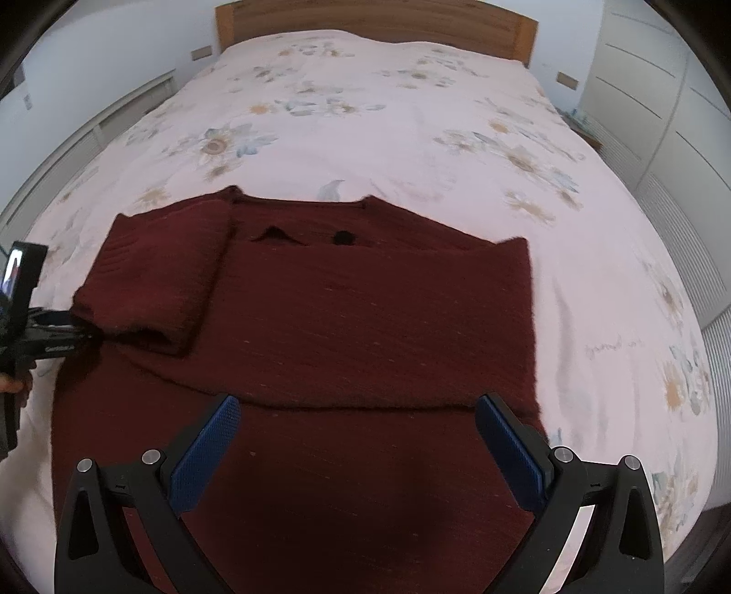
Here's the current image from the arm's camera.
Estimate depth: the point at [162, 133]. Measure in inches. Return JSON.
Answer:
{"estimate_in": 19.2}
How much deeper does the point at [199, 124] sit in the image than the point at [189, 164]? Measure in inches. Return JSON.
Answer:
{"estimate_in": 4.3}
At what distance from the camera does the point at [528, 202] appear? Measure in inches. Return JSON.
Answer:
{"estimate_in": 13.2}
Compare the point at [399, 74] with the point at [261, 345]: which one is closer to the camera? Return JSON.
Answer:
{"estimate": "point at [261, 345]"}
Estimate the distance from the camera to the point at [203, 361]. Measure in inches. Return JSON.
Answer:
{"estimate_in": 8.1}
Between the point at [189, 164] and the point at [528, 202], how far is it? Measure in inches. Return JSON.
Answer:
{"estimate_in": 21.7}
